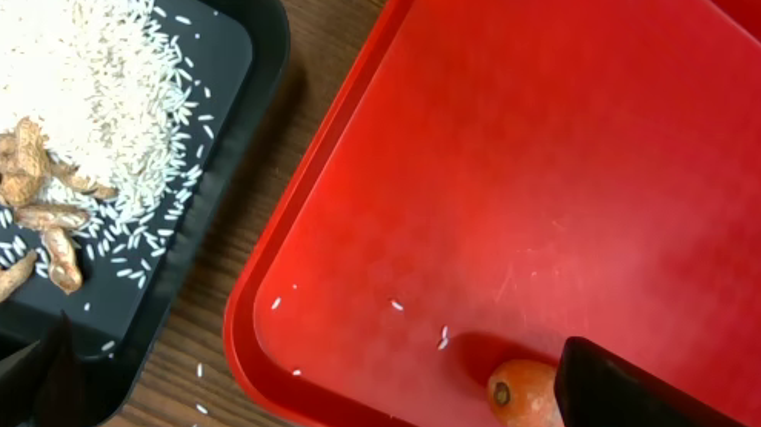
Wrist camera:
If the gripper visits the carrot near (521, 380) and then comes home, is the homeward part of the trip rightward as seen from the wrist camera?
no
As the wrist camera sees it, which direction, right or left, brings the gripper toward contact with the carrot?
right
